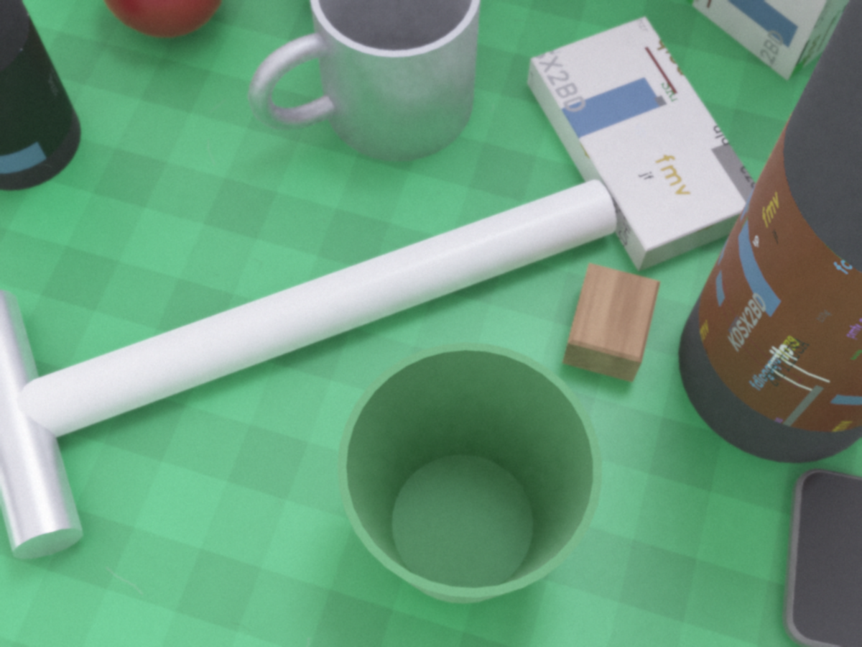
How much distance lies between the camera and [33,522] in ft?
1.387

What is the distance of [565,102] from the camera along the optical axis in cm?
51.2

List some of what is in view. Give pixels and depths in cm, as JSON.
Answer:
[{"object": "block", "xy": [611, 323], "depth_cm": 46.1}, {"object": "hammer", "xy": [244, 345], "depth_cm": 45.8}]

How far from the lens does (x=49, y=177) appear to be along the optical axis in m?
0.515

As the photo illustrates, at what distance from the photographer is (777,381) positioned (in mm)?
402

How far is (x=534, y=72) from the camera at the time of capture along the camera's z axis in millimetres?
526

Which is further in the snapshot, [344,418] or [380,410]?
[344,418]

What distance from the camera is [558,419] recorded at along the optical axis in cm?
39.9

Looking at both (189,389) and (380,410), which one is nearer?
(380,410)

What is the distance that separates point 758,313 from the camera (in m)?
0.383

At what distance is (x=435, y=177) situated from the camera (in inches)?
20.43

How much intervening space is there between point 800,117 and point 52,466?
11.93 inches

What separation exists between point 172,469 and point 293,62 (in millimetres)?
176

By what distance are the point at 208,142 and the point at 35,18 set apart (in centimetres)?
11.8

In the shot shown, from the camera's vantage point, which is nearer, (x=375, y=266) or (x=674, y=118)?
(x=375, y=266)

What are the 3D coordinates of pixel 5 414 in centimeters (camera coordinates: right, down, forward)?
(-16.8, 3.6, 44.1)

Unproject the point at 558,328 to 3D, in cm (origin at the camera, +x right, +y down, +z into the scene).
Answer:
(5.6, 0.2, 48.7)

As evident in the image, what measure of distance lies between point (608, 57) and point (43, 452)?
30.6cm
